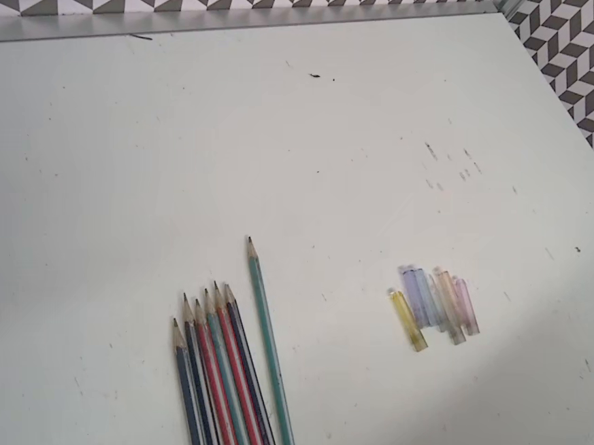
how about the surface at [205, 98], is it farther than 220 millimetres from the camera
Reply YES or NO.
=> YES
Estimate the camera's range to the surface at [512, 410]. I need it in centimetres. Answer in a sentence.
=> The z-distance from the camera to the surface at [512, 410] is 37.6 centimetres.
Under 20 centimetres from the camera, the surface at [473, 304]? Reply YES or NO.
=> NO
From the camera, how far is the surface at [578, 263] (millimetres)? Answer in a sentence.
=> The z-distance from the camera to the surface at [578, 263] is 504 millimetres.
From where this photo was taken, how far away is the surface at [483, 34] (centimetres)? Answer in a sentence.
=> Seen from the camera, the surface at [483, 34] lies at a depth of 64.0 centimetres.
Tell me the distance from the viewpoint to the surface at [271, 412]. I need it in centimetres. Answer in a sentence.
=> The estimated depth of the surface at [271, 412] from the camera is 29.7 centimetres.
